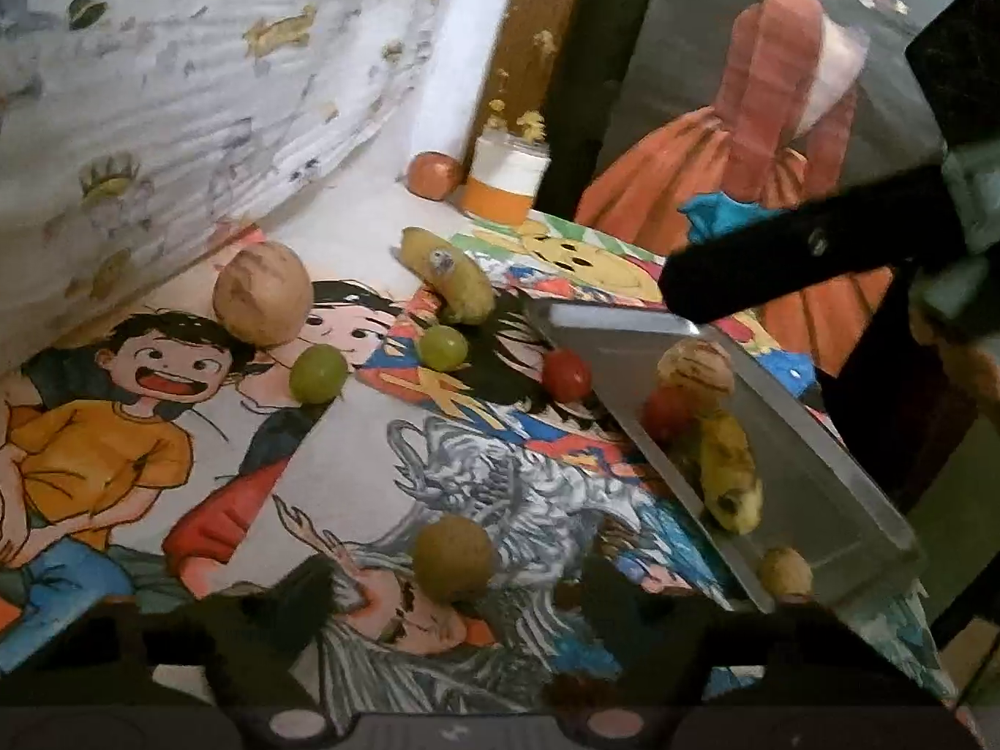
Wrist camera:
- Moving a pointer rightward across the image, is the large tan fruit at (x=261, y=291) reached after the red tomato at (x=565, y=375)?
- no
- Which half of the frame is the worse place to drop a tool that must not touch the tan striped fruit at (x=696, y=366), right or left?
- right
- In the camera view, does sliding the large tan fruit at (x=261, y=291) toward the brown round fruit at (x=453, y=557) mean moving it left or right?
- right
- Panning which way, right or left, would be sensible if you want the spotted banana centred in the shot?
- right
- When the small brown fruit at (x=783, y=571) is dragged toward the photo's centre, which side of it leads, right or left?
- left
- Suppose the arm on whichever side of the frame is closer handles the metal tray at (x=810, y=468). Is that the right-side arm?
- yes
